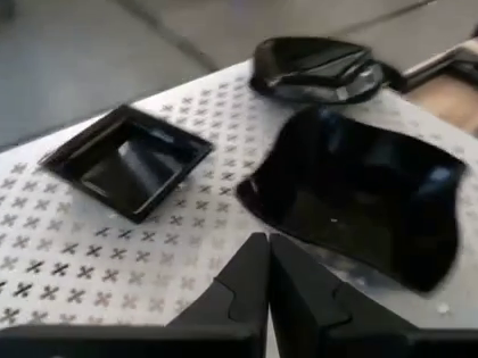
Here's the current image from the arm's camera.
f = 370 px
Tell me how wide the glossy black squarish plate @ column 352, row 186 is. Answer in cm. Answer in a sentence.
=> The glossy black squarish plate @ column 352, row 186 is approximately 9.1 cm in width.
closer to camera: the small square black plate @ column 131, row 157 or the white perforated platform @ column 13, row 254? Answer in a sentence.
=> Between the white perforated platform @ column 13, row 254 and the small square black plate @ column 131, row 157, the nearer to the camera turns out to be the white perforated platform.
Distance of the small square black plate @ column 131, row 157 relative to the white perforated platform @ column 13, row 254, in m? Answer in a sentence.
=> In the real scene, the white perforated platform @ column 13, row 254 and the small square black plate @ column 131, row 157 are separated by 0.074 m, point to point.
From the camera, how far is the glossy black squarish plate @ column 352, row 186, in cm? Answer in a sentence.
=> Along the camera's viewing axis, the glossy black squarish plate @ column 352, row 186 is 20.2 cm out.
